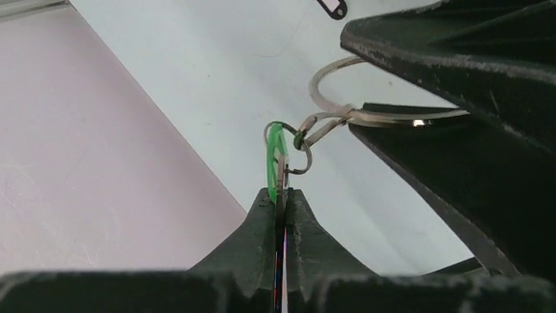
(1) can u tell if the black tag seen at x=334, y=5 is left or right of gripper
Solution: right
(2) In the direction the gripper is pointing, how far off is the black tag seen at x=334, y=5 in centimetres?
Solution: 27.6
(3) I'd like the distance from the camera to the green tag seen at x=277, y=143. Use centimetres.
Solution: 12.2
